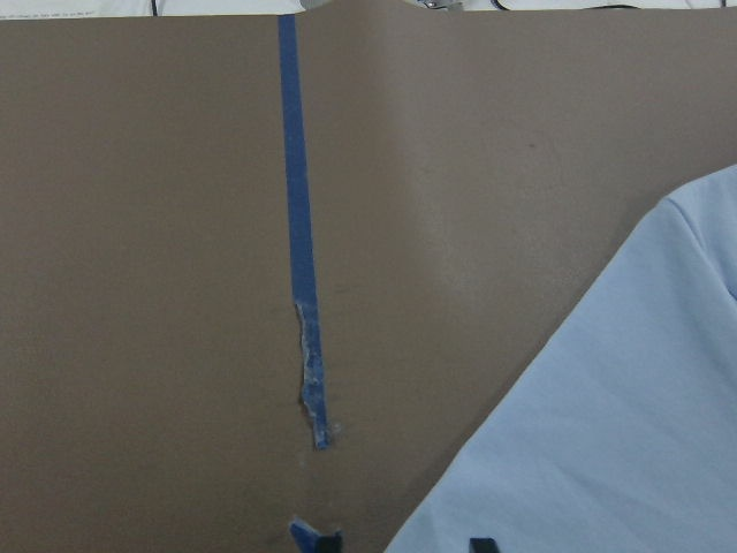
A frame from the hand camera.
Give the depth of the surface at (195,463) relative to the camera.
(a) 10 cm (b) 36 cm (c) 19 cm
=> c
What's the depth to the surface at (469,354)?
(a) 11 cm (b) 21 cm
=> b
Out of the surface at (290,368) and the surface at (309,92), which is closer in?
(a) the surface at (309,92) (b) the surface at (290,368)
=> b
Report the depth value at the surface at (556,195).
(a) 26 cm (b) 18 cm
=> a
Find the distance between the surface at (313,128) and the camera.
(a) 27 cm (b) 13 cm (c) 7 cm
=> a
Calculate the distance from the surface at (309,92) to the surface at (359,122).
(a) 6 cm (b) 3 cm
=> b
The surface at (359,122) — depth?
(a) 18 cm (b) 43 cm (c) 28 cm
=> c
